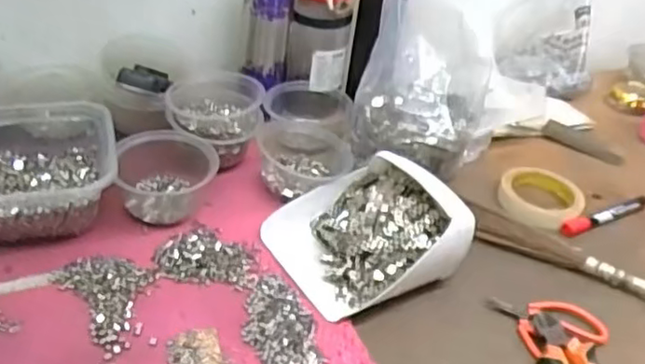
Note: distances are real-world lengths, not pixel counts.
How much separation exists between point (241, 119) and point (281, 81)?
129mm

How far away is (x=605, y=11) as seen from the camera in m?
1.120

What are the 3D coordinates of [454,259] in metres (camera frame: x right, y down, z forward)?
(0.126, 0.074, 0.627)

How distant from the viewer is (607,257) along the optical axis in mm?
741

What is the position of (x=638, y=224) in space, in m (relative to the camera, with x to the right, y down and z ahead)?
(0.375, 0.050, 0.788)

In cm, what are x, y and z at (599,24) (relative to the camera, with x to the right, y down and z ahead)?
(47.6, -27.1, 113.0)

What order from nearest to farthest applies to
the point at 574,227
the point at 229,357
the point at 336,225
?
the point at 229,357
the point at 336,225
the point at 574,227

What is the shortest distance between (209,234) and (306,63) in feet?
1.090

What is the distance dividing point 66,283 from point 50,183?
15.1 centimetres

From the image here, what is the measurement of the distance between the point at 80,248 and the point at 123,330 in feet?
0.432

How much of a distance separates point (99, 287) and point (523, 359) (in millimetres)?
393

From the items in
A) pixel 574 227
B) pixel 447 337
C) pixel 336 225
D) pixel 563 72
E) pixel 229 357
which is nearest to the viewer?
pixel 229 357

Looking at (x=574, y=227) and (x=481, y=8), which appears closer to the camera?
(x=574, y=227)

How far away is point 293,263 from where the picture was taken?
2.109 feet

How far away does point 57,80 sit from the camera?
0.771 m

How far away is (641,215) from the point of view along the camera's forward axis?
0.802 meters

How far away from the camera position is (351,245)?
0.639 meters

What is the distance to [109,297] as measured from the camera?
0.568 metres

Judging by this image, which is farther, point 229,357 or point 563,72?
point 563,72

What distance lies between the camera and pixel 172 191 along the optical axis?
2.291 ft

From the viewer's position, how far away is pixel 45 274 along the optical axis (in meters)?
0.583

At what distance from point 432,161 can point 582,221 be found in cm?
18.8

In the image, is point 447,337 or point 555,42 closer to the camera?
point 447,337
